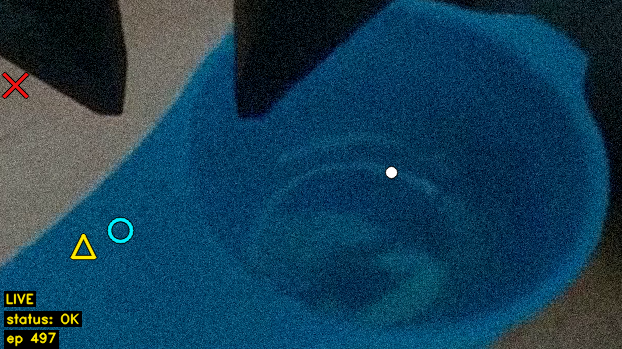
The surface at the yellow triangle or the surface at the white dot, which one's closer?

surface at the yellow triangle

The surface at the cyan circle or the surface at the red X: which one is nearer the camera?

surface at the cyan circle

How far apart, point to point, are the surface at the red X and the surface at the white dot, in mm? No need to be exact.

101

